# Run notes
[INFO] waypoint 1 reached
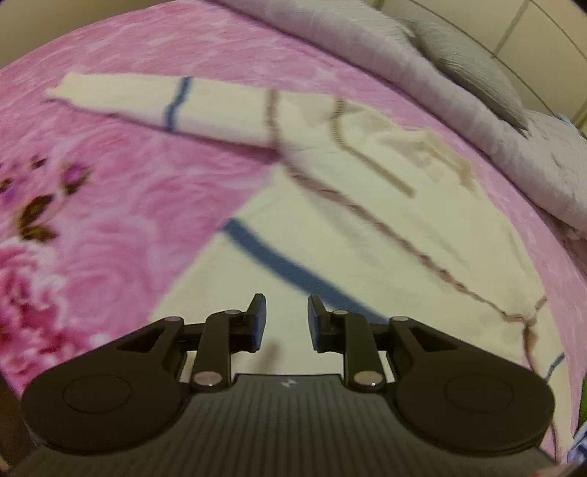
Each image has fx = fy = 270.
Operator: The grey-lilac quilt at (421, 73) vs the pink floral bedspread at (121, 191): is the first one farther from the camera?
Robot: Yes
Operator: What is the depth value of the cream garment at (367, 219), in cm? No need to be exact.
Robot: That's 31 centimeters.
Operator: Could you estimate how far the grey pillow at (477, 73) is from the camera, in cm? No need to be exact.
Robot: Estimated at 48 centimeters.
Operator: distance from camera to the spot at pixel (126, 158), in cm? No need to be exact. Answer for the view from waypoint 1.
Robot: 25 centimeters or so.
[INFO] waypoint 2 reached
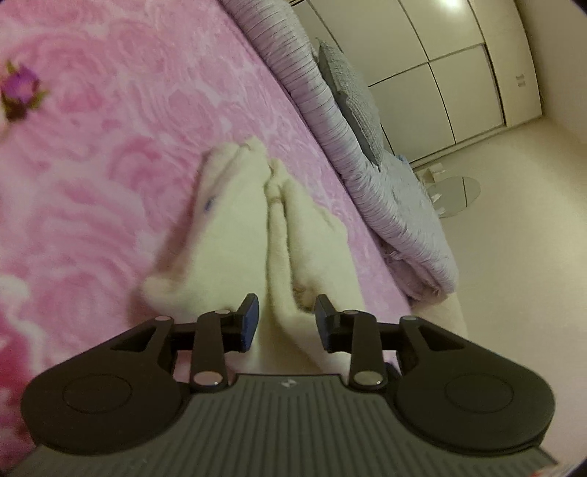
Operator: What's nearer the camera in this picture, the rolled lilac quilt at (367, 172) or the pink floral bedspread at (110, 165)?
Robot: The pink floral bedspread is closest.
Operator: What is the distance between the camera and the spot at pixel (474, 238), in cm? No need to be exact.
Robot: I'd say 149 centimeters.
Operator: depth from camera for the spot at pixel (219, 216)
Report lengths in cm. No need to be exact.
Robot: The camera is 19 centimeters from the spot at pixel (219, 216).
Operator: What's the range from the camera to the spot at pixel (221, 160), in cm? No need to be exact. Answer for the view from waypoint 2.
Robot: I'd say 25 centimeters.
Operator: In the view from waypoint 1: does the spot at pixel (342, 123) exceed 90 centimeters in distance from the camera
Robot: No
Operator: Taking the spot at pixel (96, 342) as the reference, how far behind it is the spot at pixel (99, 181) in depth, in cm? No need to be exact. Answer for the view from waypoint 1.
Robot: About 7 centimeters.
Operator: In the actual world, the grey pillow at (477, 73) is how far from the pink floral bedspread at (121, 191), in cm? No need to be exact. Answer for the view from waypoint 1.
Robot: ~78 centimeters
